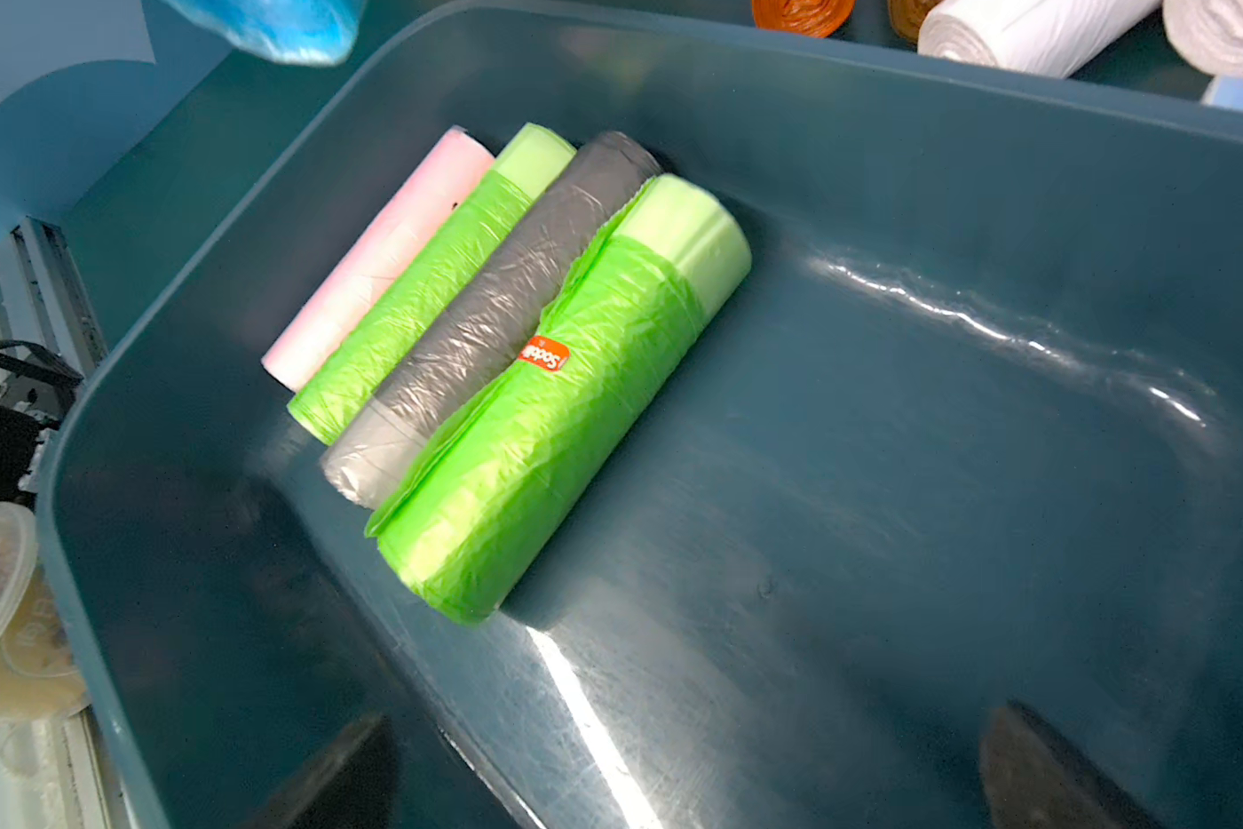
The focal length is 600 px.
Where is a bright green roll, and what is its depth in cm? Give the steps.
Position in the image: (537, 152)
Edge pixels: (305, 428), (554, 134)
Size in the image = √((554 − 305)² + (428 − 134)²) = 385 px
True size ≈ 14.8 cm
Distance = focal length × true size / size in the image = 600 × 14.8 / 385 = 23.1 cm
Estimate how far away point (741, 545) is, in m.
0.192
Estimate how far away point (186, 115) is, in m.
0.497
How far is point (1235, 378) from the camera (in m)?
0.153
